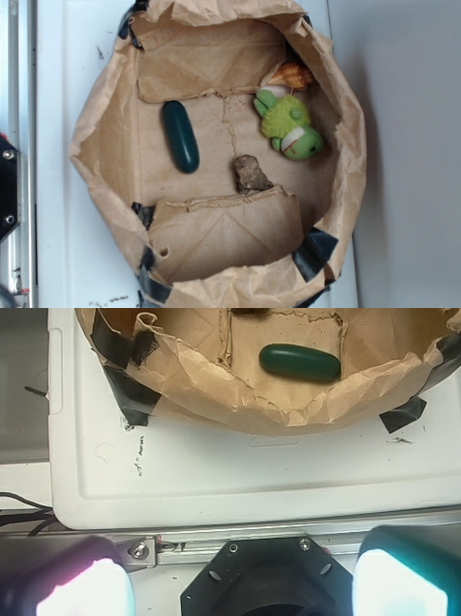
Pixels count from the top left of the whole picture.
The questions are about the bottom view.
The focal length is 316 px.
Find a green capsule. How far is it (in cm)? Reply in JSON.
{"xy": [299, 362], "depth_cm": 27.3}
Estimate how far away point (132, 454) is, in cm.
29.1
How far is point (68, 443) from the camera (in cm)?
29.3
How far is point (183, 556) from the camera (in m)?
0.283
